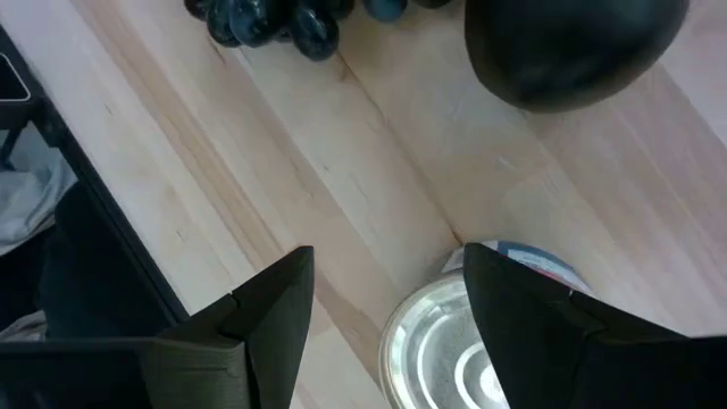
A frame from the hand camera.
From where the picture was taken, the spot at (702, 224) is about 0.130 meters away.
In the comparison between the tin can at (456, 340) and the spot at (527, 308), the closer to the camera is the spot at (527, 308).
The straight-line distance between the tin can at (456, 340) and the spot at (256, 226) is 0.127 meters.
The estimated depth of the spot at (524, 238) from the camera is 0.154 meters.
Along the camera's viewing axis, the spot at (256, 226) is 0.210 meters out.
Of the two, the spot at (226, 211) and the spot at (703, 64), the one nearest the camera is the spot at (703, 64).
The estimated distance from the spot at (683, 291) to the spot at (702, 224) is 0.026 meters.
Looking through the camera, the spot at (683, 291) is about 0.136 meters away.
